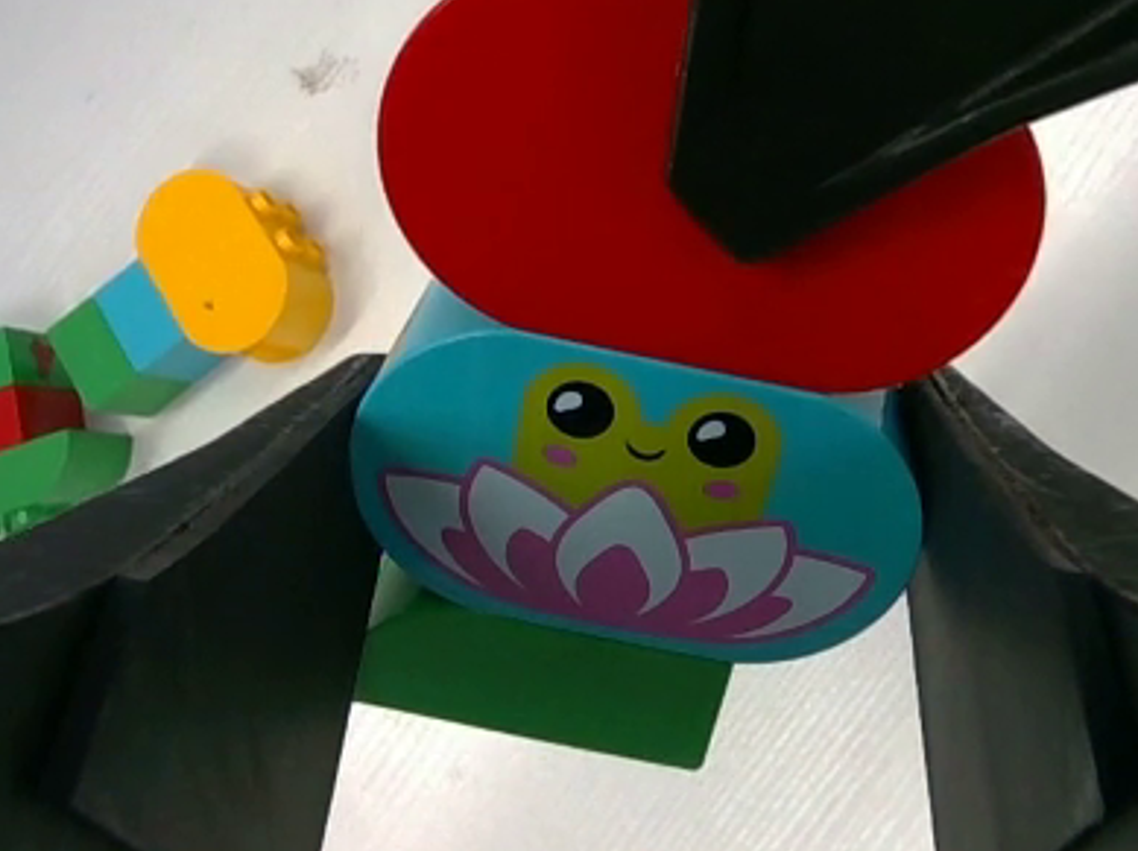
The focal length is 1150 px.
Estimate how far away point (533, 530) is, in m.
0.124
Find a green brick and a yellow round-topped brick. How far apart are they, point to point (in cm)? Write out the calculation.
Green brick: pixel (443, 662), depth ≈ 13.6 cm
Yellow round-topped brick: pixel (235, 267), depth ≈ 34.8 cm
Gap in the image plane ≈ 11.6 cm
Depth gap = 34.8 - 13.6 = 21.2 cm
Straight-line distance = √(gap in the image plane² + depth gap²) = √(11.6² + 21.2²) = 24.2 cm
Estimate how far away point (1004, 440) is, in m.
0.113
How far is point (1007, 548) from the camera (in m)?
0.092
